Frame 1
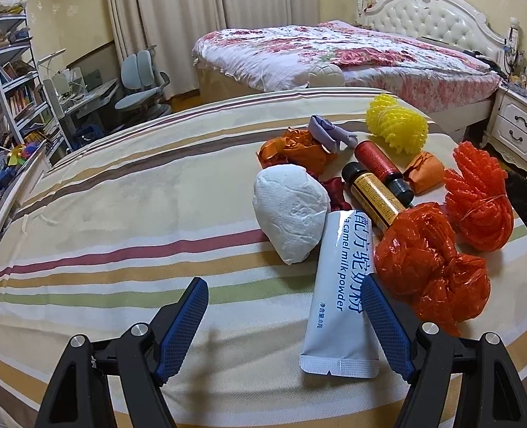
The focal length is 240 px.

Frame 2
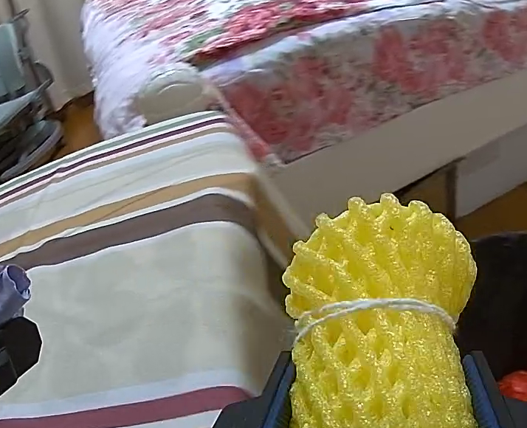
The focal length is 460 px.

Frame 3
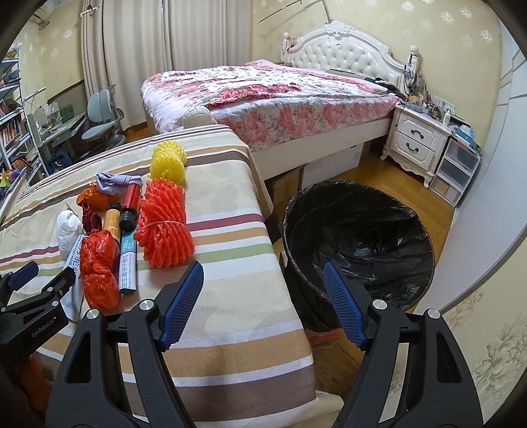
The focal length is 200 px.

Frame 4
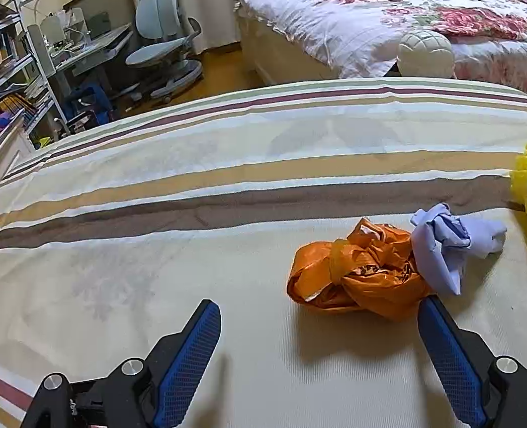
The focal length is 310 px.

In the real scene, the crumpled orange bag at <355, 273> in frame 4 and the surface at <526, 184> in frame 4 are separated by 0.116 m, point to point.
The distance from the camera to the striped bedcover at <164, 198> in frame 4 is 0.211 m.
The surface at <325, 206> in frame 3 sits 0.384 m from the camera.
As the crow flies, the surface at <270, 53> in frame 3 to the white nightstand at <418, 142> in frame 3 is 2.574 m.
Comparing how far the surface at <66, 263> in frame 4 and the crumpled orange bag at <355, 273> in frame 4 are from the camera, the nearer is the crumpled orange bag at <355, 273> in frame 4.
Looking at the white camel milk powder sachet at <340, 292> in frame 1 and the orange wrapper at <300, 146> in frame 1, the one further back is the orange wrapper.
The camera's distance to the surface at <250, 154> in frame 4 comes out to 0.224 m.
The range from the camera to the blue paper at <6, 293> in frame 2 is 0.139 m.
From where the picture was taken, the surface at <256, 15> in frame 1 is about 2.061 m away.
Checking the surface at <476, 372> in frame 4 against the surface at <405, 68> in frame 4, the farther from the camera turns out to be the surface at <405, 68> in frame 4.
